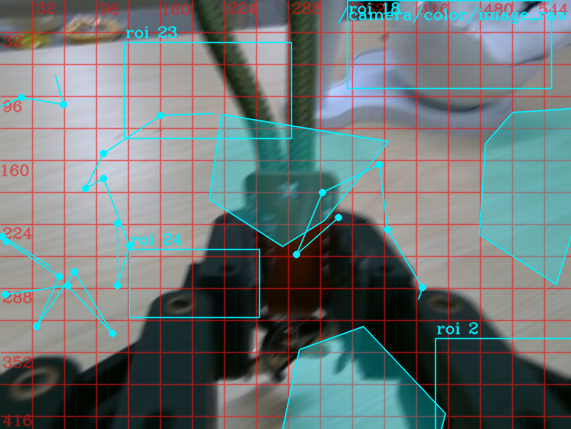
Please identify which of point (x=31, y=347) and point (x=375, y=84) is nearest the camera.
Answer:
Point (x=31, y=347).
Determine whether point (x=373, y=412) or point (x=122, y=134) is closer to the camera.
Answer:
Point (x=373, y=412).
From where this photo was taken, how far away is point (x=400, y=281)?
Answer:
77 mm.
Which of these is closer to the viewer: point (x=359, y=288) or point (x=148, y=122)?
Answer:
Point (x=359, y=288).
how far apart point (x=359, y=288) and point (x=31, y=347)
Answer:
172 mm.
